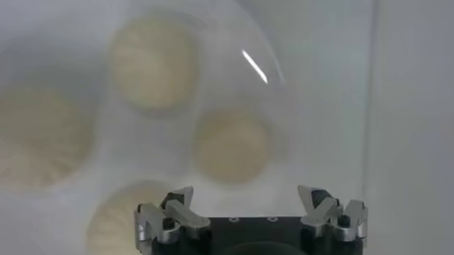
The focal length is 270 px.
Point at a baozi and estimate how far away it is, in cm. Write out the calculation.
Position in the image: (233, 145)
Opposite edges: (231, 110), (231, 183)
Apparent size = 183 - 110 = 73 px
True size ≈ 8.1 cm
Depth = focal length × true size / apparent size = 270 × 8.1 / 73 = 30.0 cm
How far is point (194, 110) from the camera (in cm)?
27.4
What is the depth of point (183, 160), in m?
0.271
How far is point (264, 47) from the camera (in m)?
0.294
